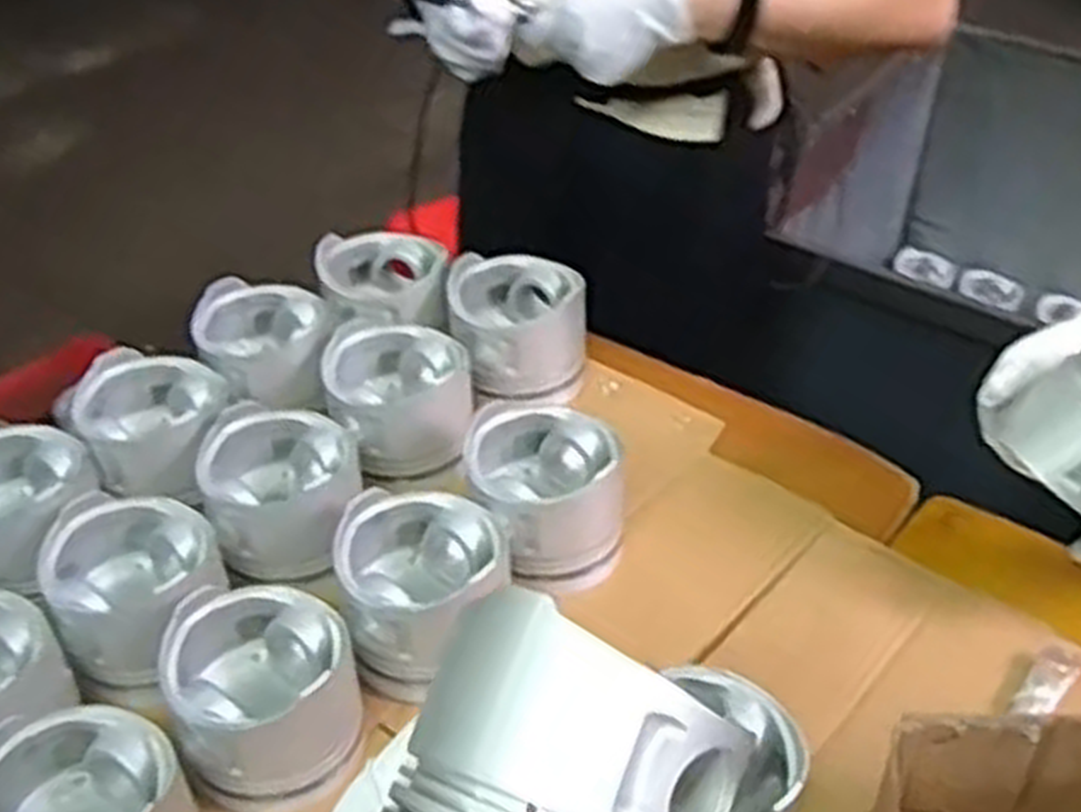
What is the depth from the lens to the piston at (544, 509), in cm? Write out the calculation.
Opposite edges: (544, 405), (544, 589)
True size across the view ≈ 12.4 cm
Size in pixels = 589 − 405 = 184 px
Focal length ≈ 1200 px
Distance from the camera = focal length × true size / size in pixels = 1200 × 12.4 / 184 = 80.9 cm
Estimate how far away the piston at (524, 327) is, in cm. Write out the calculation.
Opposite edges: (515, 255), (515, 400)
True size across the view ≈ 11.3 cm
Size in pixels = 400 − 255 = 145 px
Distance from the camera = focal length × true size / size in pixels = 1200 × 11.3 / 145 = 93.5 cm
